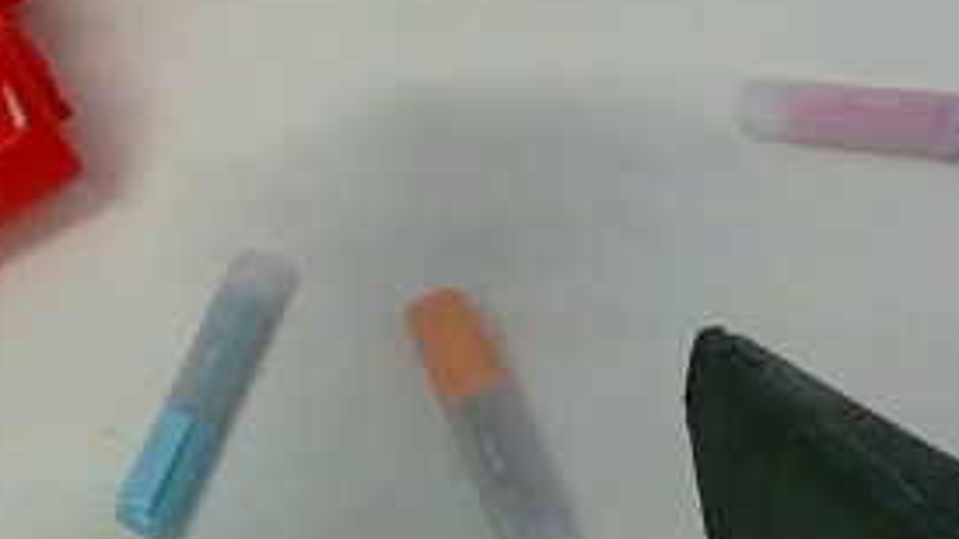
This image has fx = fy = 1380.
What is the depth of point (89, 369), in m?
0.560
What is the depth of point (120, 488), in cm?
52.6
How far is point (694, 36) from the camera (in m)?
0.549
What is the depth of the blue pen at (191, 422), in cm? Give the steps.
Real span ≈ 11.9 cm
Opposite edges: (141, 534), (269, 254)
Span in pixels = √((269 - 141)² + (534 - 254)²) = 308 px
Depth = focal length · real span / span in pixels = 1380 · 11.9 / 308 = 53.3 cm
